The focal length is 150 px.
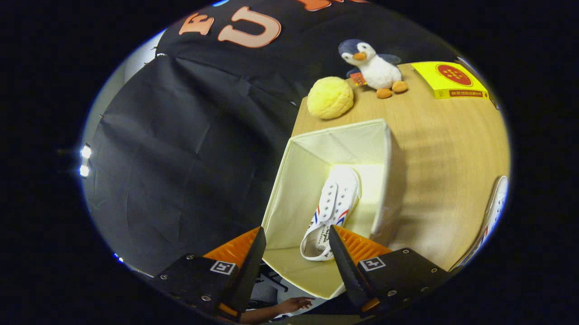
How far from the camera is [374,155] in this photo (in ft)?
0.80

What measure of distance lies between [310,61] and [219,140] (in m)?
0.67

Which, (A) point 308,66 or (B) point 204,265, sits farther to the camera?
(A) point 308,66

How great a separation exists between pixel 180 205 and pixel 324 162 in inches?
28.43

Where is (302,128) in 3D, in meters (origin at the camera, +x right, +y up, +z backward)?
(0.034, 0.177, -0.552)

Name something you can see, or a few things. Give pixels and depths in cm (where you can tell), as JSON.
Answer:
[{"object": "open storage box", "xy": [289, 180], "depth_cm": 28.6}, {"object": "tabletop", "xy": [443, 149]}]

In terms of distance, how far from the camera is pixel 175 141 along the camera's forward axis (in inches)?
22.66

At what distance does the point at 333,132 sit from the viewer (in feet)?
0.70

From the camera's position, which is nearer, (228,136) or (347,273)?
(347,273)

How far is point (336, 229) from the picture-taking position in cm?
13.1

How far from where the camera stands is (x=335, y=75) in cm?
59.2

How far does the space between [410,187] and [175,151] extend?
911 mm

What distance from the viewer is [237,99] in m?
0.75

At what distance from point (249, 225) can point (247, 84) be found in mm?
972

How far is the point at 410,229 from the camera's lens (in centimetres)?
18.5

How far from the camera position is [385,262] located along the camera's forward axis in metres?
0.06

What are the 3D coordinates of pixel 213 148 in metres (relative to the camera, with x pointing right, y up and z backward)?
(-0.425, 0.122, -0.696)

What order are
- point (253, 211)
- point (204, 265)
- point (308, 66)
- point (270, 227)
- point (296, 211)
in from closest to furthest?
point (204, 265) → point (270, 227) → point (296, 211) → point (308, 66) → point (253, 211)
